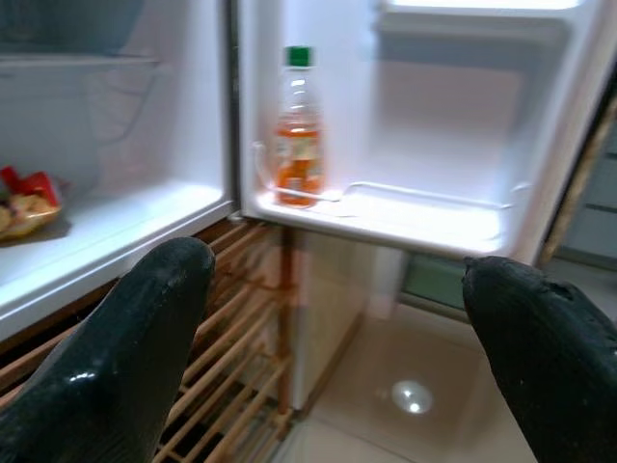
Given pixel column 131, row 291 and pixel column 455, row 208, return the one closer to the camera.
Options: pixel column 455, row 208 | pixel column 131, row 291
pixel column 131, row 291
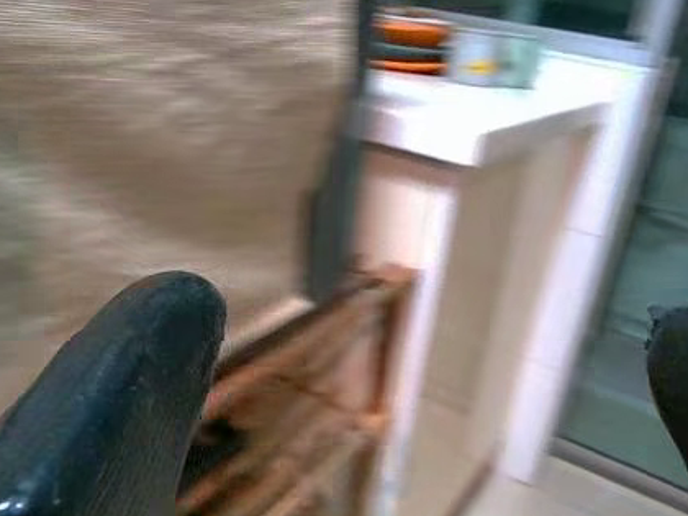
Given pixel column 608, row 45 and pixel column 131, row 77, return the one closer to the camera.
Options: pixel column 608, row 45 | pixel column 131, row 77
pixel column 131, row 77
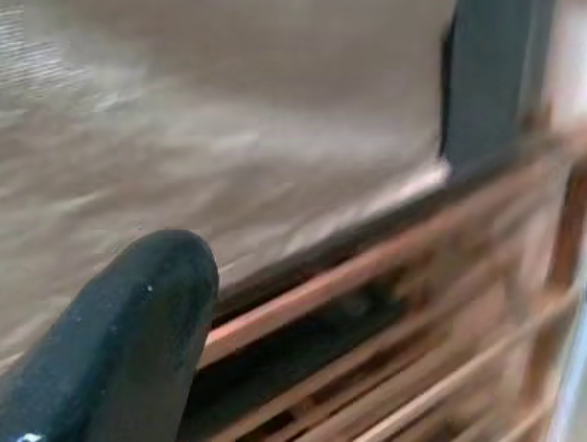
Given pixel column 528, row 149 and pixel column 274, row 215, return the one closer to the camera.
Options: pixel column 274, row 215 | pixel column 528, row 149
pixel column 274, row 215
